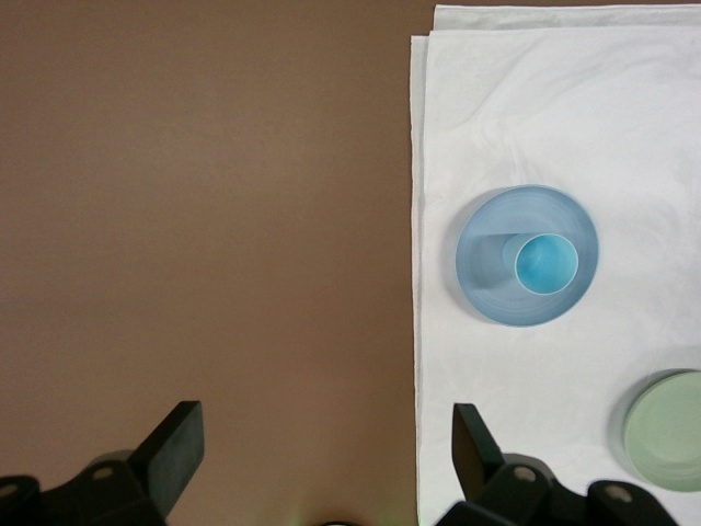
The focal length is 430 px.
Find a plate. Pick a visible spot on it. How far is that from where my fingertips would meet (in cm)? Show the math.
Where the fingertips would meet: pixel (327, 428), depth ≈ 16.4 cm
Plate: pixel (529, 208), depth ≈ 58.3 cm
Forward = object depth - fingertip depth = 58.3 - 16.4 = 41.9 cm
Right of the fingertips ≈ 25.2 cm
Down from the fingertips ≈ -14.3 cm
Straight-line distance = sqrt(forward^2 + right^2 + down^2) = sqrt(41.9^2 + 25.2^2 + (-14.3)^2) = 50.9 cm
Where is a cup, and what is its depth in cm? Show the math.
Position in the image: (543, 260)
Edge pixels: (539, 233), (539, 294)
Apparent span = 294 - 233 = 61 px
Actual span ≈ 7.6 cm
Depth = focal length * actual span / apparent span = 430 * 7.6 / 61 = 53.6 cm
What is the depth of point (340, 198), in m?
0.591
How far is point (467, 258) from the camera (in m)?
0.594
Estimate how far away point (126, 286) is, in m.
0.620
